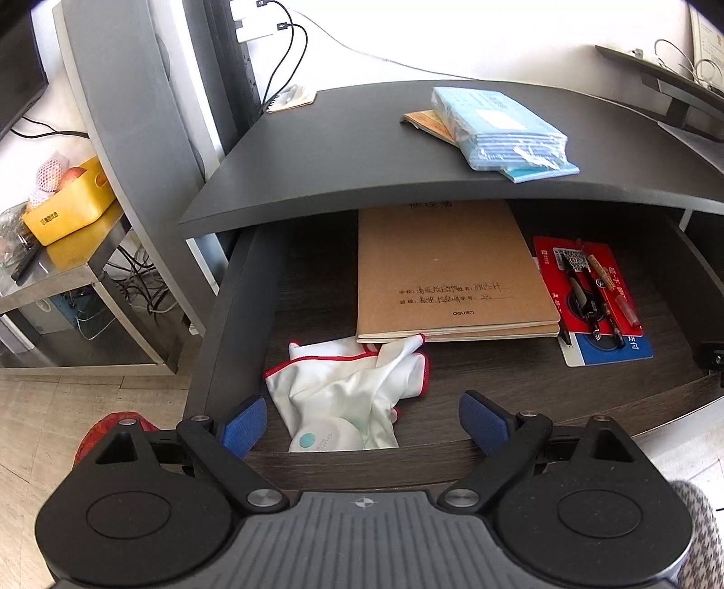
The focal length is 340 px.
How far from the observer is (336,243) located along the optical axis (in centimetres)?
42.9

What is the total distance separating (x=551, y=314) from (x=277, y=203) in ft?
0.867

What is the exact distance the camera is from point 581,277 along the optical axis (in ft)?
1.157

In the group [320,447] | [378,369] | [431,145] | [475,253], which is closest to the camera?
[320,447]

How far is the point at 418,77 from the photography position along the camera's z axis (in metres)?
0.560

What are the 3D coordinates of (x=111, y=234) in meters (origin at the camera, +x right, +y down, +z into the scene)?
(-0.507, -0.167, 0.514)

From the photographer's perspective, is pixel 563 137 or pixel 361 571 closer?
pixel 361 571

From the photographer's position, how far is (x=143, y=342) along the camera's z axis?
0.625m

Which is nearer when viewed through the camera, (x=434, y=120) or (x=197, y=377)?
(x=197, y=377)

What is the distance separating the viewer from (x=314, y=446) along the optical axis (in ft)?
0.732

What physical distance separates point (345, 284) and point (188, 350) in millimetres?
786

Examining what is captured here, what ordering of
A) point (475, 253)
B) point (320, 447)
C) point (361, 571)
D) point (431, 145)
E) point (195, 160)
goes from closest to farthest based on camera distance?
point (361, 571)
point (320, 447)
point (431, 145)
point (475, 253)
point (195, 160)

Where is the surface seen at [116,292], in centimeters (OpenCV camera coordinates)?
(-49.9, -5.2, 53.6)

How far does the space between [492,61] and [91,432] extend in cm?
114.4

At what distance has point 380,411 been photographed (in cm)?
24.1

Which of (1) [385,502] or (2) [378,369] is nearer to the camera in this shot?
(1) [385,502]

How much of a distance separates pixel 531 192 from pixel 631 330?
200mm

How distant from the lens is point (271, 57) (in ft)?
1.557

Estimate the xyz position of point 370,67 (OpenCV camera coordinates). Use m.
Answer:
(0.008, -0.508, 0.543)

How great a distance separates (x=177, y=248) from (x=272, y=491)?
2.164 ft

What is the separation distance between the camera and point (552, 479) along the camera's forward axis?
0.060 m

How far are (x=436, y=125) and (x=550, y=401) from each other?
0.298 metres

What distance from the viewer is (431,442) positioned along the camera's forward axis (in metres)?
0.259
